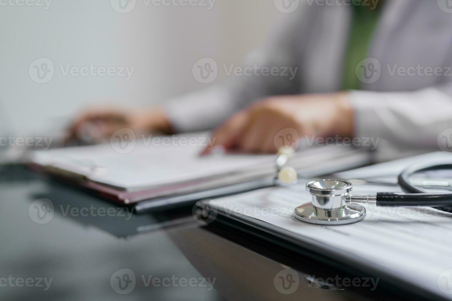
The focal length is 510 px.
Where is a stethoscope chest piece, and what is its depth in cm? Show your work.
Position in the image: (330, 204)
Edges: (297, 206), (365, 208)
Span in the image = sqrt((365 - 297)^2 + (208 - 206)^2) = 68 px
Real span ≈ 4.3 cm
Depth = focal length * real span / span in the image = 510 * 4.3 / 68 = 32.2 cm
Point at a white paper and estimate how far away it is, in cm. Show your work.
Position in the image: (148, 164)
Edges: (31, 160), (271, 165)
Span in the image = sqrt((271 - 31)^2 + (165 - 160)^2) = 240 px
Real span ≈ 22.5 cm
Depth = focal length * real span / span in the image = 510 * 22.5 / 240 = 47.8 cm
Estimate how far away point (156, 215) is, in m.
0.39
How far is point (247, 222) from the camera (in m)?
0.33
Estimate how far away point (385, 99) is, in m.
0.56
